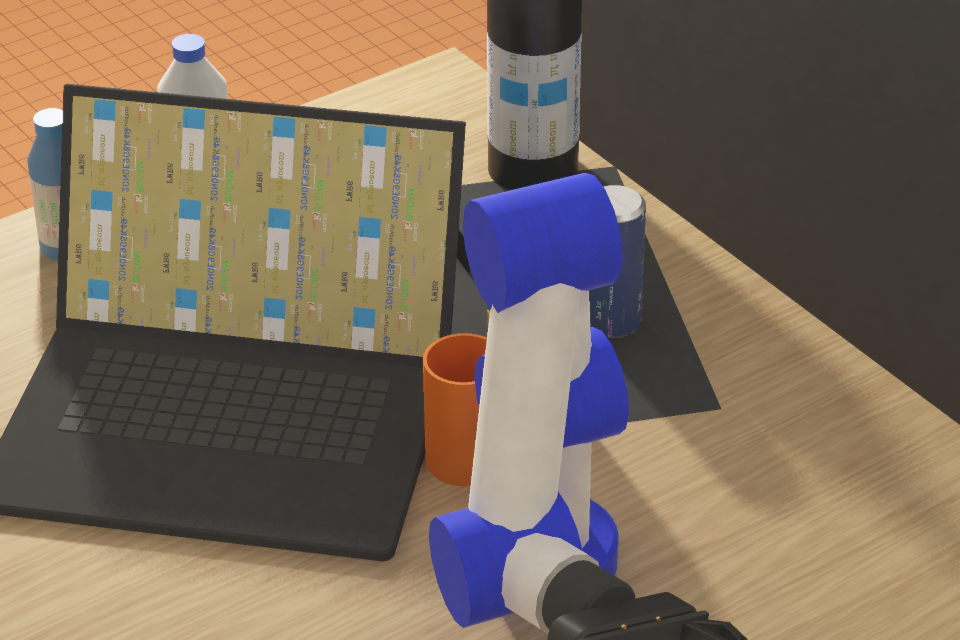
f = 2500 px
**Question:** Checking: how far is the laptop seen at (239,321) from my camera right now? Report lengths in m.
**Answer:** 2.18

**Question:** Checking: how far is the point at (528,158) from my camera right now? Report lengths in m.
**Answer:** 2.36

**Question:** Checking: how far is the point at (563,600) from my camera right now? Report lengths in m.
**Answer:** 1.76

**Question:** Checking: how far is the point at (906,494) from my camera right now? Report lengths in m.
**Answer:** 2.05

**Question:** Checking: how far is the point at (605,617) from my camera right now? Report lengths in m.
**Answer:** 1.73

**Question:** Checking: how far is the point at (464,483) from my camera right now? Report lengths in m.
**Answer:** 2.06

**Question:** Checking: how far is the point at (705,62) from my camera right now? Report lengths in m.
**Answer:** 2.54

